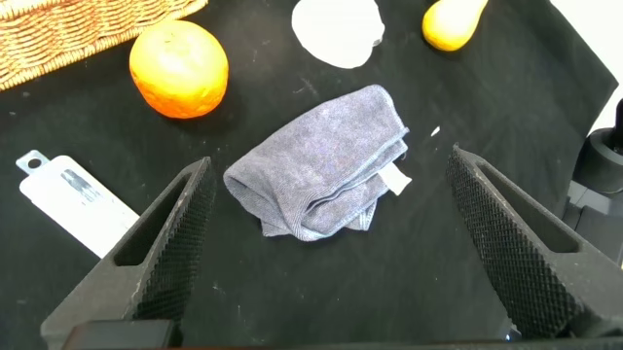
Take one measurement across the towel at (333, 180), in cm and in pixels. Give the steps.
Actual size ≈ 12.0 cm
Edge pixels: (293, 119), (366, 229)
Size in the image = sqrt((366 - 293)^2 + (229 - 119)^2) = 132 px
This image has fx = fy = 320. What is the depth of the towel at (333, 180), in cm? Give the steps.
Distance = focal length * actual size / size in the image = 320 * 12.0 / 132 = 29.1 cm
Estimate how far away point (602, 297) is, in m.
0.07
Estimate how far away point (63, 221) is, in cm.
21.4
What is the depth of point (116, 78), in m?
0.26
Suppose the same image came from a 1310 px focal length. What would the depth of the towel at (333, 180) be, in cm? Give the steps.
Distance = focal length * actual size / size in the image = 1310 * 12.0 / 132 = 119.1 cm
